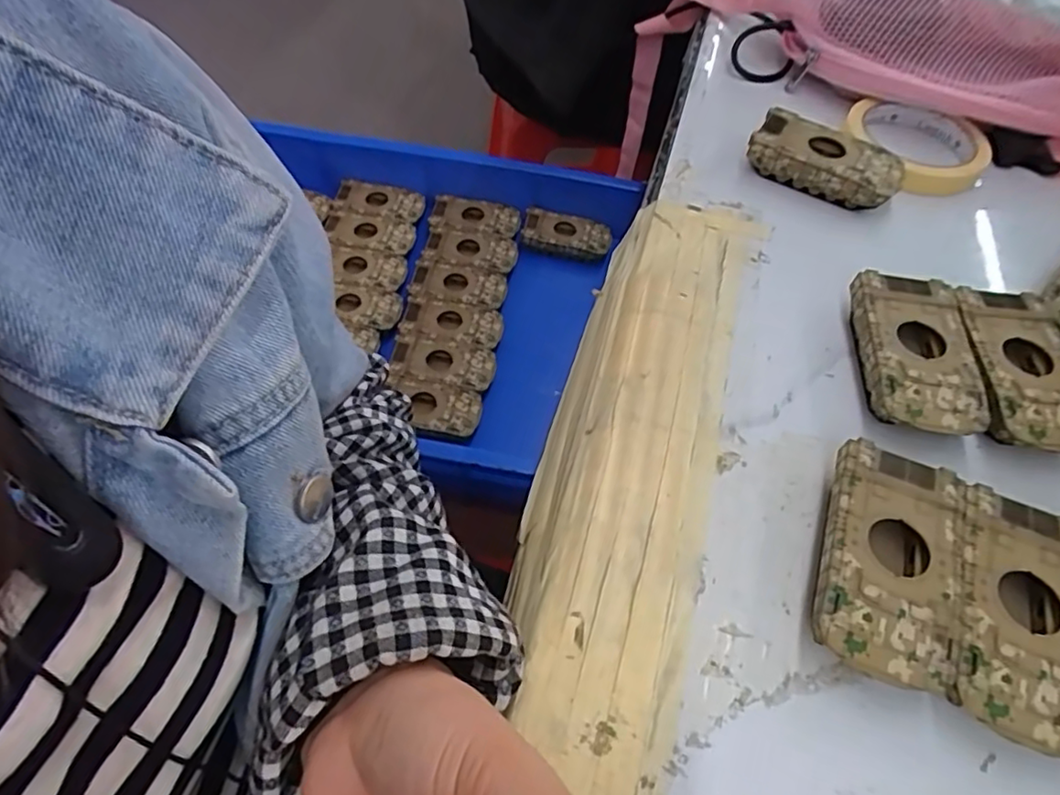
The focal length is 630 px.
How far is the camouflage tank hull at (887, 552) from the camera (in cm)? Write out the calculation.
Endpoints: (912, 460), (881, 680)
Physical span ≈ 9.2 cm
Span in the image = √((912 − 881)² + (680 − 460)²) = 222 px
Depth = focal length × physical span ÷ span in the image = 630 × 9.2 ÷ 222 = 26.1 cm
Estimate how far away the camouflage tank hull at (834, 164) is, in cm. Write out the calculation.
Endpoints: (752, 133), (898, 190)
Physical span ≈ 10.5 cm
Span in the image = √((898 − 752)² + (190 − 133)²) = 157 px
Depth = focal length × physical span ÷ span in the image = 630 × 10.5 ÷ 157 = 42.1 cm
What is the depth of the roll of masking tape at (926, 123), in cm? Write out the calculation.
Endpoints: (843, 128), (991, 161)
Physical span ≈ 10.8 cm
Span in the image = √((991 − 843)² + (161 − 128)²) = 152 px
Depth = focal length × physical span ÷ span in the image = 630 × 10.8 ÷ 152 = 44.8 cm
